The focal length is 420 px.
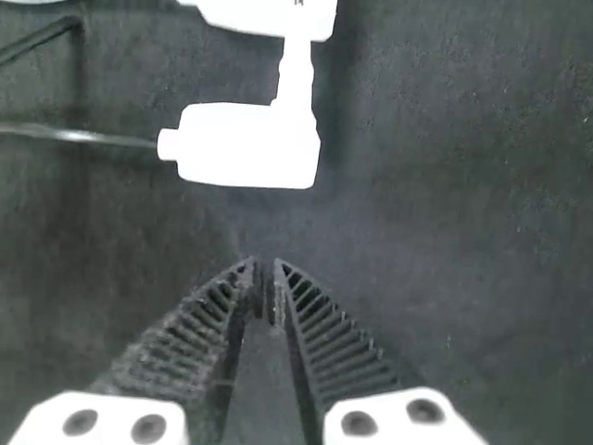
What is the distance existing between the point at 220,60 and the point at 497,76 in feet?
0.357

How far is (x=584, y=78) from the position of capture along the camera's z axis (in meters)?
0.164

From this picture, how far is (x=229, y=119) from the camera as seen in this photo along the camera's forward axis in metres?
0.148

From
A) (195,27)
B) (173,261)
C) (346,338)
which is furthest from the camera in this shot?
(173,261)

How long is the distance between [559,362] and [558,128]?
0.105 metres

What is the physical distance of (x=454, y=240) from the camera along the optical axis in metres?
0.179

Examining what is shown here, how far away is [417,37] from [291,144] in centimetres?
6.8

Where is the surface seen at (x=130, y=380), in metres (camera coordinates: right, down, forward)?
(-0.032, 0.033, 0.084)

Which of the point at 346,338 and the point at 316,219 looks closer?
the point at 346,338

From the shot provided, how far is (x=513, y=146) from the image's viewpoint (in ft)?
0.559

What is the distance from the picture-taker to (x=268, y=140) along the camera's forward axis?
0.145 metres

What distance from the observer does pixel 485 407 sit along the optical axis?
0.643 ft

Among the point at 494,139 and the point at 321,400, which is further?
the point at 494,139

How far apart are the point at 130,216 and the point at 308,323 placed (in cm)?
10.9

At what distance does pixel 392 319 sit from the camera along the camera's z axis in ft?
0.616

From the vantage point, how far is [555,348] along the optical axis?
0.189m

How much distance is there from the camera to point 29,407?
0.664 feet

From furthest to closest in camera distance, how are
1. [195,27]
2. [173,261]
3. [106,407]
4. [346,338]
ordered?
[173,261] → [195,27] → [346,338] → [106,407]

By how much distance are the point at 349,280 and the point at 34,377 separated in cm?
15.5

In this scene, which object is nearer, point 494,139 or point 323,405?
point 323,405

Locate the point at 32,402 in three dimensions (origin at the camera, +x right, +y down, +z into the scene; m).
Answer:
(-0.124, 0.089, 0.202)

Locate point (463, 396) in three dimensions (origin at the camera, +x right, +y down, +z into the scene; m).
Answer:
(0.080, 0.083, 0.195)

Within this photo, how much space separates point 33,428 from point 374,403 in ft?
0.196
